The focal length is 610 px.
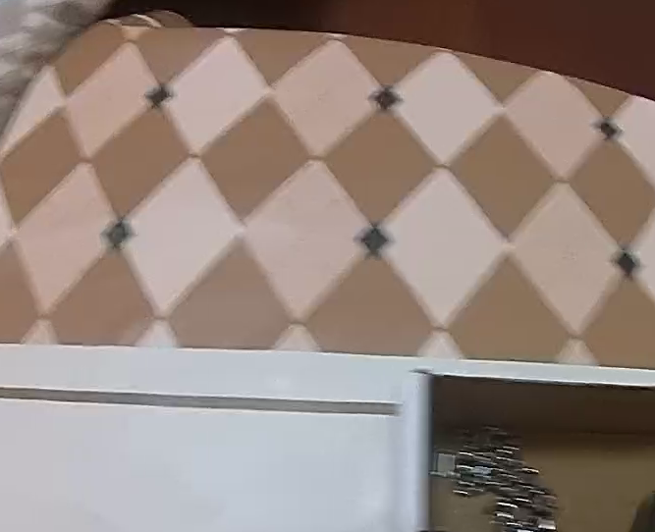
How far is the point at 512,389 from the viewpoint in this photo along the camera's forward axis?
180 mm

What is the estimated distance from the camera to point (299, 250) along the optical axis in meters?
0.27

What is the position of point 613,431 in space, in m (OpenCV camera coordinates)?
(0.118, 0.067, 0.223)

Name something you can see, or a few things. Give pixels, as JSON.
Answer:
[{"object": "silver chain", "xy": [496, 510]}]

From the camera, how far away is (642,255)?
0.879 ft

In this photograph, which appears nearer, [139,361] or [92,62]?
[139,361]

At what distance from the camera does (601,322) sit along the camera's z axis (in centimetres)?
25.3

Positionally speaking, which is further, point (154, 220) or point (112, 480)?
point (154, 220)

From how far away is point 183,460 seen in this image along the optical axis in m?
0.23

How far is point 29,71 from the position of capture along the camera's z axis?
1.194 feet

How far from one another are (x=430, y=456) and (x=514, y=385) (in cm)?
6.6

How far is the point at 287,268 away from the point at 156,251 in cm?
6.3

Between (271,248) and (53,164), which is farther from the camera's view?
(53,164)

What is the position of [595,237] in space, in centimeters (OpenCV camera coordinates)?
(12.8, -1.7, 27.2)

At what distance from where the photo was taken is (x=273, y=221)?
27.7cm

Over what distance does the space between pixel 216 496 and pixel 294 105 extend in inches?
7.55

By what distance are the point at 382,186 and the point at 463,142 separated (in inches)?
1.95

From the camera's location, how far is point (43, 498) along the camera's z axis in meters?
0.23
